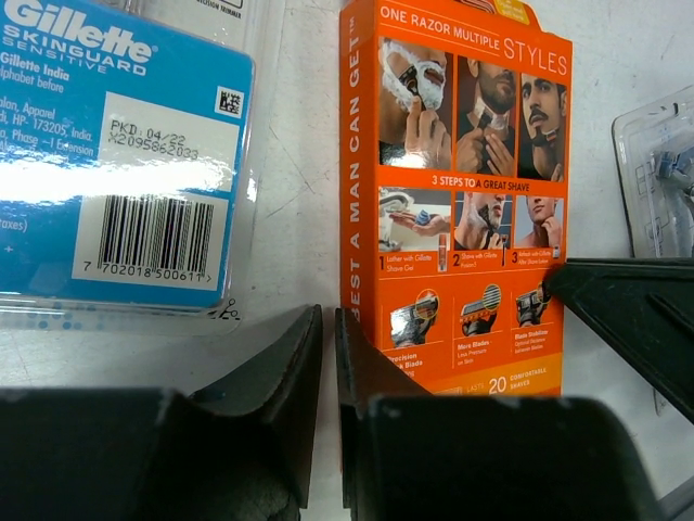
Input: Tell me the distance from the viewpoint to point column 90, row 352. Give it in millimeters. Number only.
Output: 121
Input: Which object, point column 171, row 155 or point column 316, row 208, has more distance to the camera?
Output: point column 316, row 208
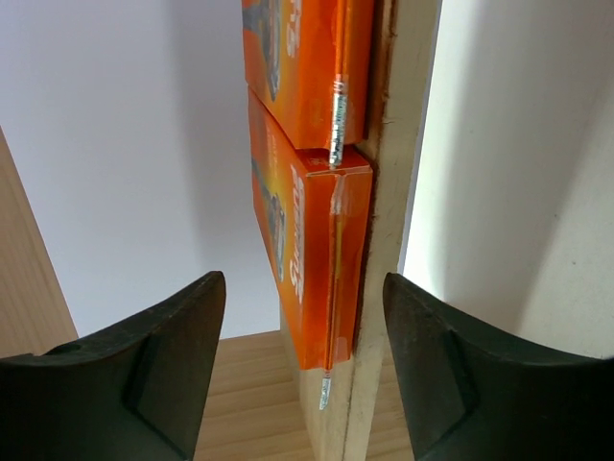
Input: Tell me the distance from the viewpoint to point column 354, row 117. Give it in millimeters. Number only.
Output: 125
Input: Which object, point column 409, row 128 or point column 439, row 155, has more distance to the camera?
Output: point column 439, row 155
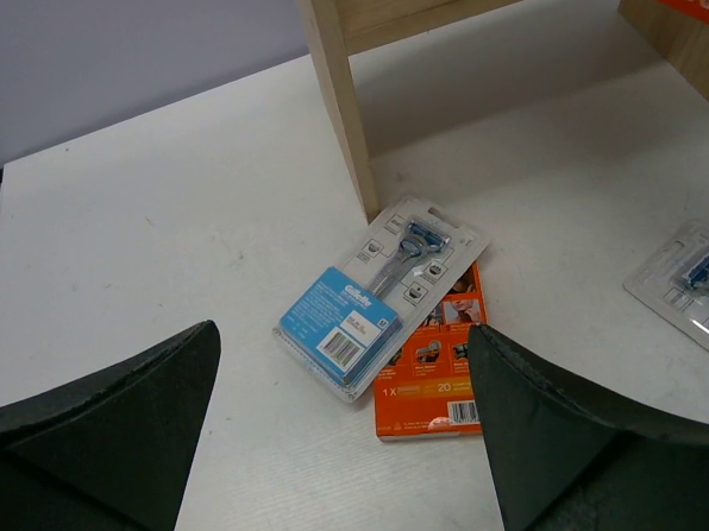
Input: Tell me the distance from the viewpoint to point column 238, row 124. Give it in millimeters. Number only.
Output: 597
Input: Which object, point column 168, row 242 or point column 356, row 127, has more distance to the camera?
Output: point column 168, row 242
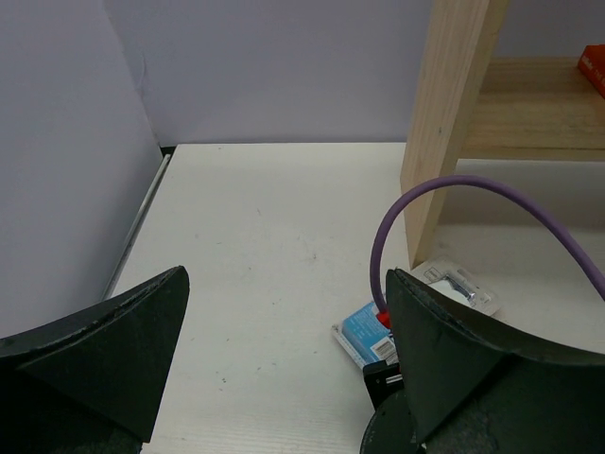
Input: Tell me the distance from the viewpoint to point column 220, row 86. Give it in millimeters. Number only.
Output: 659
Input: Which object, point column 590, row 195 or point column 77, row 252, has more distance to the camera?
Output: point column 590, row 195
